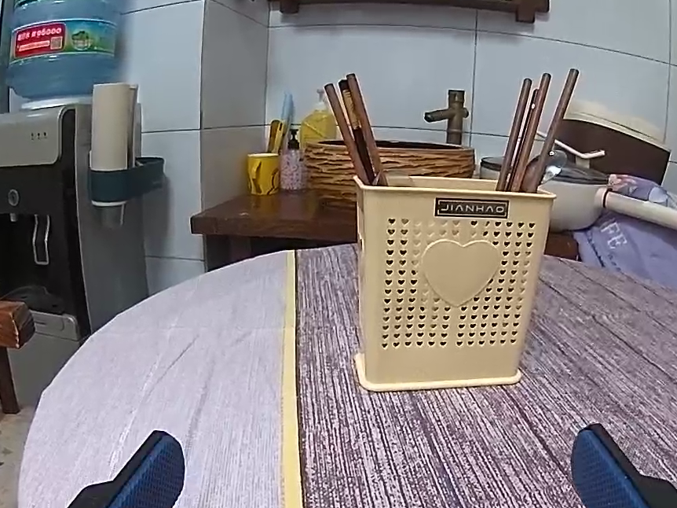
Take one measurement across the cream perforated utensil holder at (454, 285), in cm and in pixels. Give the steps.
Actual span ≈ 13.2 cm
Edges: (359, 283), (535, 285)
Apparent span = √((535 - 359)² + (285 - 283)²) = 176 px
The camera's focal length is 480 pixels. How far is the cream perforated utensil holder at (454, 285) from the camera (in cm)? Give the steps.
Distance = focal length × actual span / apparent span = 480 × 13.2 / 176 = 36.0 cm
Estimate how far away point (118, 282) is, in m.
0.95
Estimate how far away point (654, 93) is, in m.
1.15
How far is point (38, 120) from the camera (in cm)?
68.1
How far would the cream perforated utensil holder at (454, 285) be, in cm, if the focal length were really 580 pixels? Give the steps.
Distance = focal length × actual span / apparent span = 580 × 13.2 / 176 = 43.5 cm
